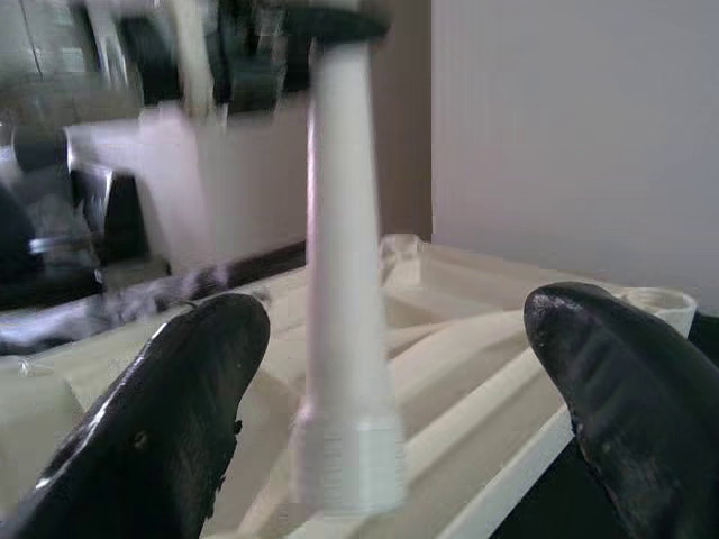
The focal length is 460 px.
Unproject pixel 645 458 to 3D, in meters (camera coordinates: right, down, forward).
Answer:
(0.041, 0.028, 0.066)

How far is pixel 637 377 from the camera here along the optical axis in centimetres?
6.8

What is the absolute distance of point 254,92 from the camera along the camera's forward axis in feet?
0.663

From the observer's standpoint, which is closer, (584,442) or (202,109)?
(584,442)

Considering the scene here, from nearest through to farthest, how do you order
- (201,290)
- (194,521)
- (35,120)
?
(194,521) → (35,120) → (201,290)

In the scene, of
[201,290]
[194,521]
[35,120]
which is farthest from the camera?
[201,290]

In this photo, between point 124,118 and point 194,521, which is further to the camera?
point 124,118

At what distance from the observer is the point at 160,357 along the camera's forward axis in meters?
0.068

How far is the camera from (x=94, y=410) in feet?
0.205

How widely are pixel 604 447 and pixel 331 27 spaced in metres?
0.189

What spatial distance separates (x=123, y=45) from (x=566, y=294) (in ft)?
0.652

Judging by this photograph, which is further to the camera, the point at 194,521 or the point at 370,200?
the point at 370,200

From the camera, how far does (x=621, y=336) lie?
72mm

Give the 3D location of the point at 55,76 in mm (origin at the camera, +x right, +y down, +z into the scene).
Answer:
(-123, -77, 178)

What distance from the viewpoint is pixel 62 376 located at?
0.353 meters

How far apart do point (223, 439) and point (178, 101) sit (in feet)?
0.577

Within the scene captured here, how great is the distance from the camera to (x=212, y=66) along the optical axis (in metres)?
0.194

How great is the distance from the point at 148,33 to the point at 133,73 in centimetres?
2.0

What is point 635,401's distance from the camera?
6.8 cm

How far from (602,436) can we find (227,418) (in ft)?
0.207

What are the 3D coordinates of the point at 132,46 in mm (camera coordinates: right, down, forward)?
(-97, -93, 188)

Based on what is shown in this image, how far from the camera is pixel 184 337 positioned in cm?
7.3
